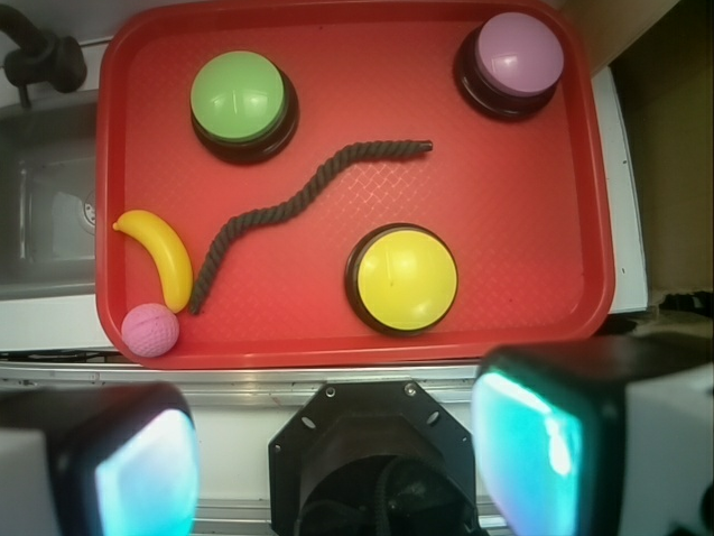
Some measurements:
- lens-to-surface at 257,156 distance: 29.0 cm
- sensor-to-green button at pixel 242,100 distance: 26.7 cm
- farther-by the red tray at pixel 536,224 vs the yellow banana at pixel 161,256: 4.5 cm
